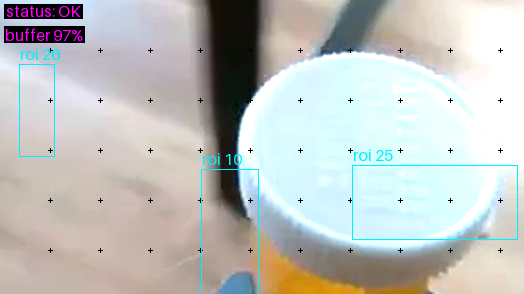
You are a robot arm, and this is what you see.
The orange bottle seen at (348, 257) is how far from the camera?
I'd estimate 5.3 centimetres.

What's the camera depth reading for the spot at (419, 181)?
Roughly 5.6 centimetres from the viewpoint.

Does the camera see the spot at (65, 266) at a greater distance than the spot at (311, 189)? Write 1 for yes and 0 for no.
1

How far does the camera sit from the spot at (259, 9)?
9.0 centimetres.

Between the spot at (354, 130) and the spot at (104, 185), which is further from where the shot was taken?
It's the spot at (104, 185).

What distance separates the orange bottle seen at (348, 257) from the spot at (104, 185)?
7.9 centimetres or so.

